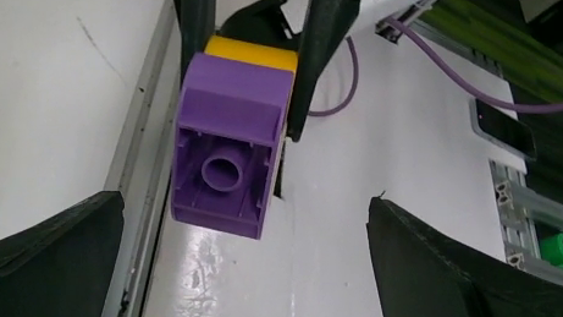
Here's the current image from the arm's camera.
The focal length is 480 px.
Distance from the claw tips to the purple lego at x=225, y=167 is estimated at 1.6 centimetres.
